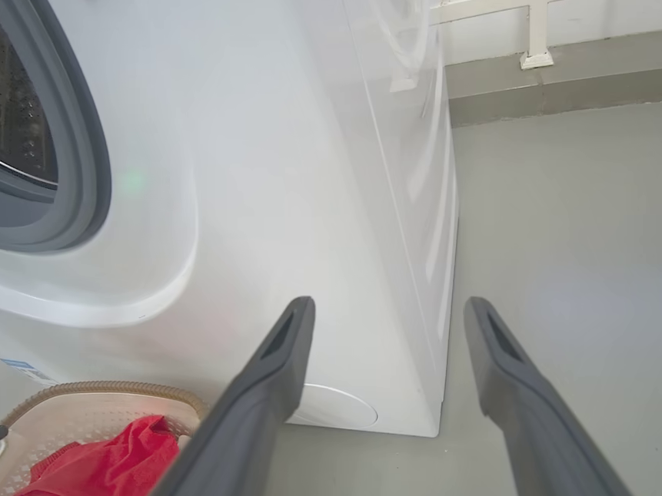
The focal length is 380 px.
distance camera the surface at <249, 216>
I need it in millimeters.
196
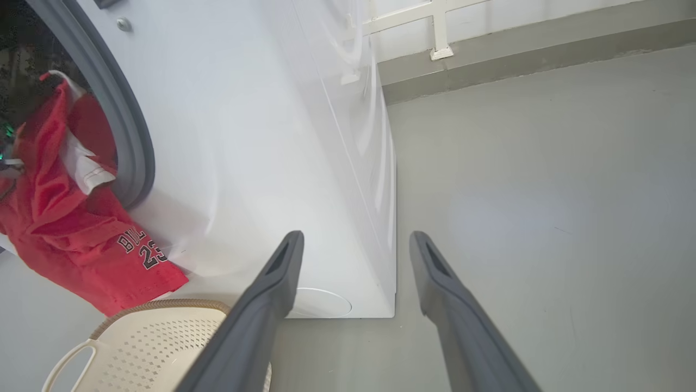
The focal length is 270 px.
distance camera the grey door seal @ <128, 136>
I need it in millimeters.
209
